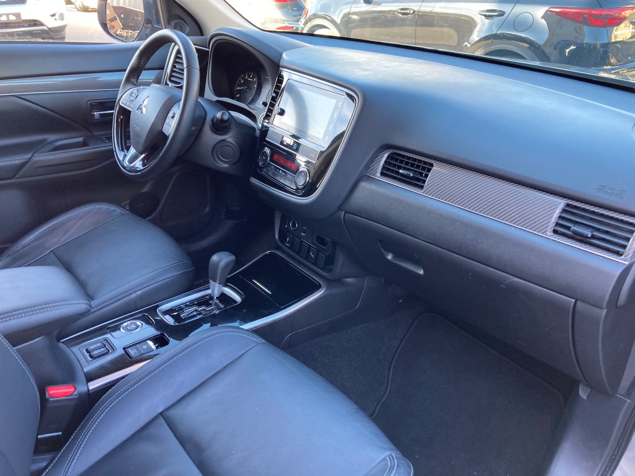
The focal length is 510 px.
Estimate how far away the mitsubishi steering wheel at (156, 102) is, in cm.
124.7
